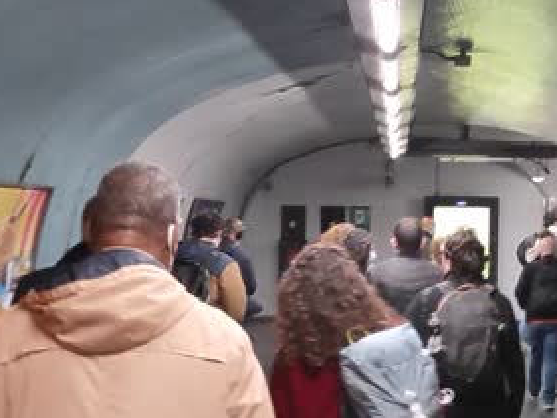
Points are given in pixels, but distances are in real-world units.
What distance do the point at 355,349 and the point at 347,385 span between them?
5.1 inches

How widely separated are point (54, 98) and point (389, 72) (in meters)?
2.67

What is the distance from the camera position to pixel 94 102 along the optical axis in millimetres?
6237

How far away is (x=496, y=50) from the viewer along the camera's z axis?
682cm

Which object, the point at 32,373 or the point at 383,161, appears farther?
the point at 383,161

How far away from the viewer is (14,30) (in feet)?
14.0

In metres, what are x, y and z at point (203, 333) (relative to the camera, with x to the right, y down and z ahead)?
(-0.17, 0.28, 2.01)

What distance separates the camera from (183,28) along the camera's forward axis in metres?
5.38

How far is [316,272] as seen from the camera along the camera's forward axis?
302 cm

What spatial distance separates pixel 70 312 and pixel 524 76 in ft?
21.6

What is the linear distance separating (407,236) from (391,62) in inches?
92.8

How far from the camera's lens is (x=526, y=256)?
10330mm

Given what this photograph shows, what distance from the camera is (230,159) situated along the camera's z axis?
1293cm

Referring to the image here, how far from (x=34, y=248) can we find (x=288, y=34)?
253 cm

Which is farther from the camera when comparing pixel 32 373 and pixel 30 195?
pixel 30 195

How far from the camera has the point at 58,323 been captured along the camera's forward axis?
1954mm

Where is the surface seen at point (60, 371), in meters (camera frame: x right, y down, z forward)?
(-0.47, 0.36, 1.97)

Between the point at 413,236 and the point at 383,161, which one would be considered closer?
the point at 413,236

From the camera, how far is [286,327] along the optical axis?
3000mm

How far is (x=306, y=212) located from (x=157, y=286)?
53.6 ft

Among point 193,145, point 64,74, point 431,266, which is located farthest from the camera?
point 193,145

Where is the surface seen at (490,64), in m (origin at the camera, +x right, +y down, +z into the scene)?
(1.82, -1.24, 7.54)

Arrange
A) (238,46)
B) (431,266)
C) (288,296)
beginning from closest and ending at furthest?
(288,296), (431,266), (238,46)
